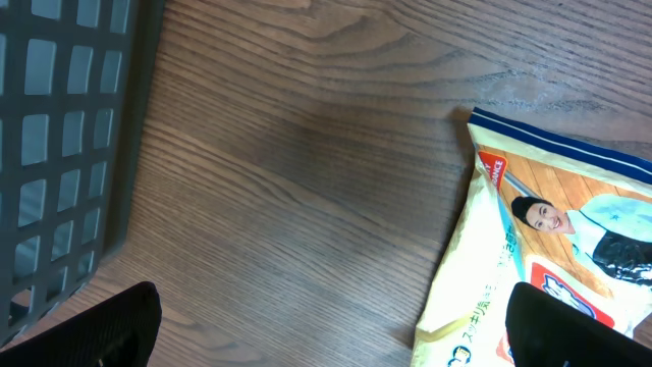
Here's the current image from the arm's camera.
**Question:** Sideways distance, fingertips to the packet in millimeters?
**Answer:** right: 143

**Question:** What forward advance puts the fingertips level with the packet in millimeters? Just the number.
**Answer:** 102

